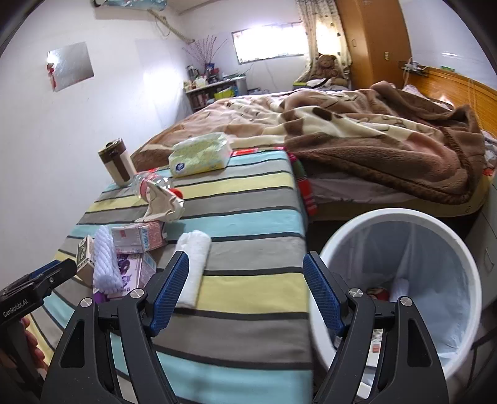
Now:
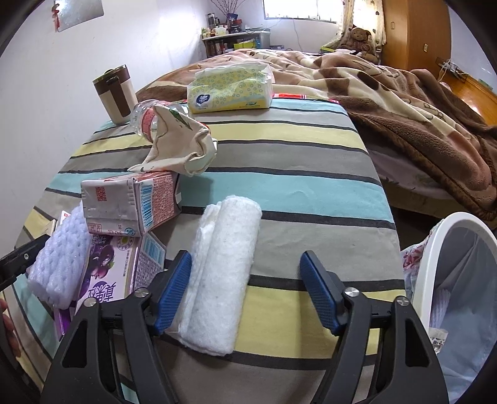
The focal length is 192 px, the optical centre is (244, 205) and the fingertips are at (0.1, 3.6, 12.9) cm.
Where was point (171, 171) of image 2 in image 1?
[159, 220]
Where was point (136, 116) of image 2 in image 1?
[135, 183]
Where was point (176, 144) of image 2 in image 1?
[162, 204]
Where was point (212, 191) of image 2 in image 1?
[184, 230]
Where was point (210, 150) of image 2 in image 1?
[177, 208]
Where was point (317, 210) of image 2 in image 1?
[241, 233]
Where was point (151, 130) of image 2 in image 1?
[146, 195]
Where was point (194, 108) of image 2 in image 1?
[175, 174]
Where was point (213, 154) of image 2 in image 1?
[182, 209]
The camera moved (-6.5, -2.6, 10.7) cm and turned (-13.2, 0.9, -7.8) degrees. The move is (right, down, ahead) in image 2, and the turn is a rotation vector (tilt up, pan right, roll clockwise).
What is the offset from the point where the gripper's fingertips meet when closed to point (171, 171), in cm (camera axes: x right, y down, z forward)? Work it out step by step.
In image 1: (159, 220)
Lens distortion: too large to triangulate
Estimated depth ≈ 13.8 cm
Right of the camera ≈ -5.6 cm
Down from the camera ≈ -2.7 cm
Offset = (right, down, depth) - fingertips = (-5.6, -2.7, 13.8) - (0.1, 3.6, 12.9) = (-5.7, -6.3, 0.9) cm
If I closed now, would that point be between the fingertips? no
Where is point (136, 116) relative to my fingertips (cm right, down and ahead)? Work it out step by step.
In image 1: (135, 183)
Lens distortion: too large to triangulate
Estimated depth ≈ 21.1 cm
Right of the camera ≈ -14.7 cm
Down from the camera ≈ -12.3 cm
Offset = (right, down, depth) - fingertips = (-14.7, -12.3, 21.1) - (0.1, 3.6, 12.9) = (-14.8, -15.9, 8.2) cm
If I closed now, would that point be between the fingertips? no
